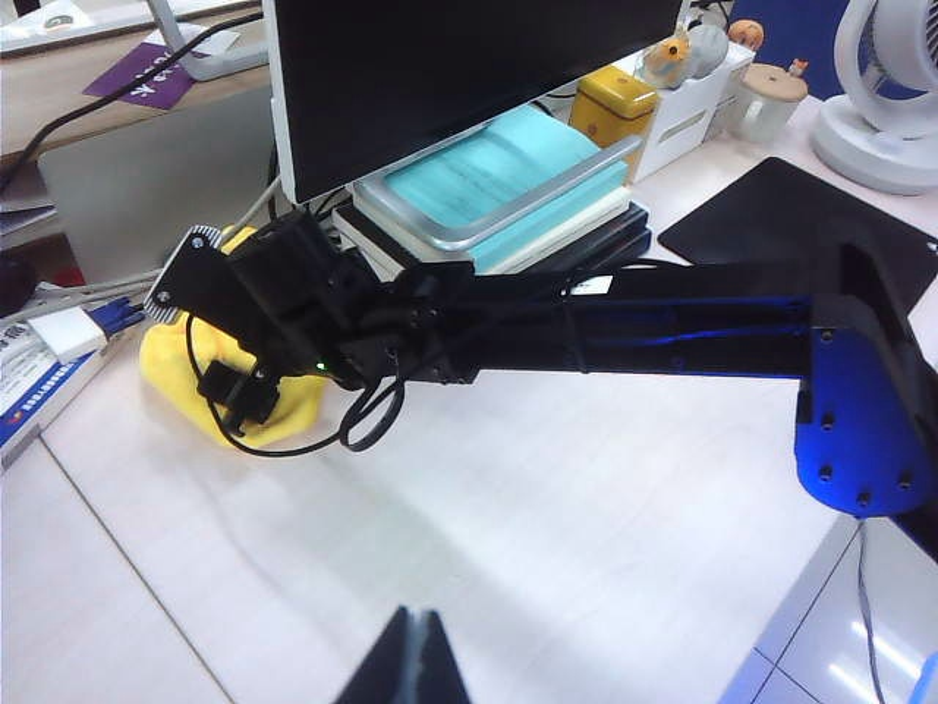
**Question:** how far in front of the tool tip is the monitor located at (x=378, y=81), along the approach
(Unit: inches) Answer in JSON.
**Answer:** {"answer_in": 17.3}

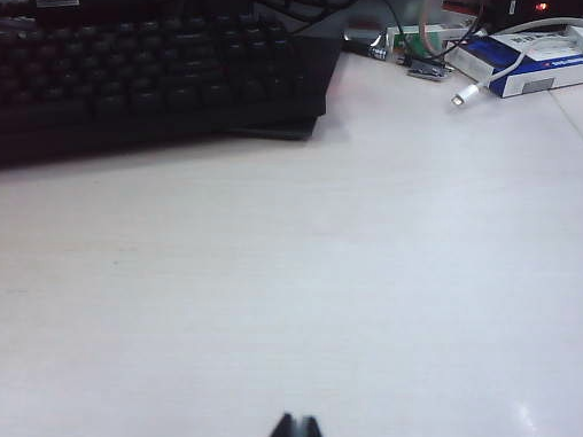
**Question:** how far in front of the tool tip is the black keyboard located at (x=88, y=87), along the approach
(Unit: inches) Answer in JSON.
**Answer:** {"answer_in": 11.8}

